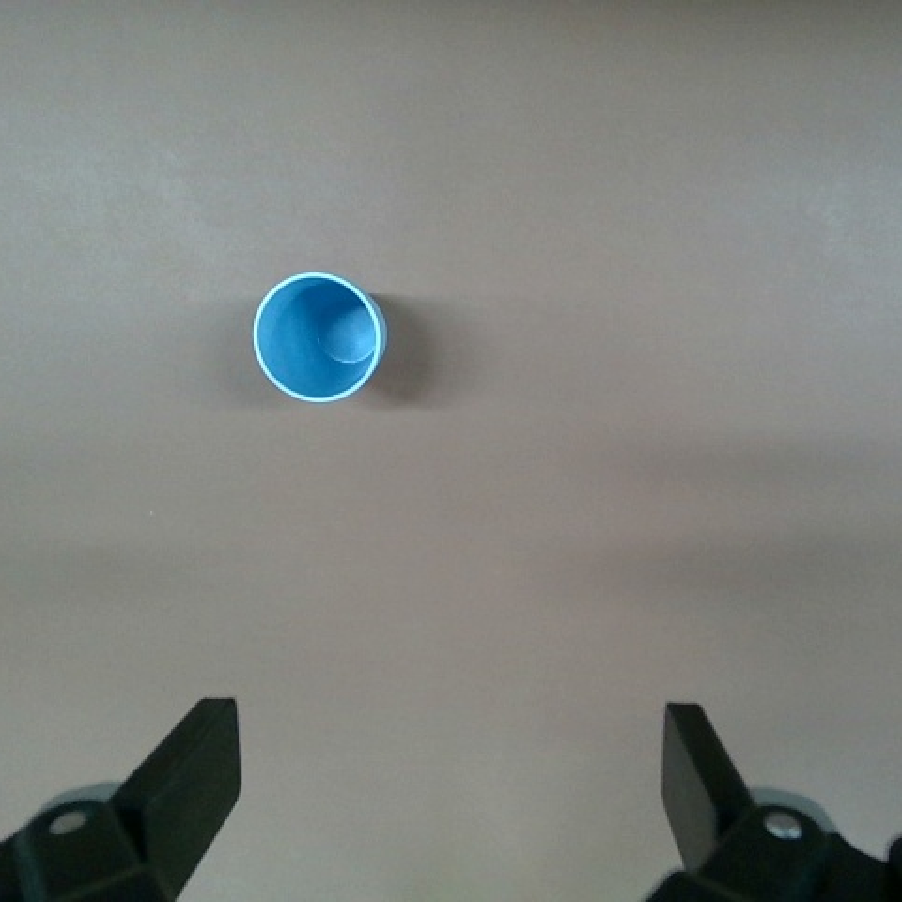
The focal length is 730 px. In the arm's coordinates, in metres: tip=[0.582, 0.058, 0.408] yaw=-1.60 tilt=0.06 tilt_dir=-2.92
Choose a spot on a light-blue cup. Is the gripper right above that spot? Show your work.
Light-blue cup: at (320, 333)
Going straight down, the gripper lands at: (478, 437)
Error right in the picture ≈ -0.117 m
Error up in the picture ≈ 0.082 m
Picture right, in the arm's axes = (cos(yaw), sin(yaw)) = (cos(-1.60), sin(-1.60)) = (-0.029, -1.000)
Picture up, in the arm's axes = (-sin(yaw), cos(yaw)) = (1.000, -0.029)
Move = error right × picture right + error up × picture up = -0.117 × (-0.029, -1.000) + 0.082 × (1.000, -0.029) = (0.085, 0.115) m
Target = tip + move = (0.582, 0.058) + (0.085, 0.115) = (0.667, 0.173) m
Length of the move = √(0.085² + 0.115²) = 0.143 m
Lined up (within 0.02 m)? 0.143 ≥ 0.02, so no
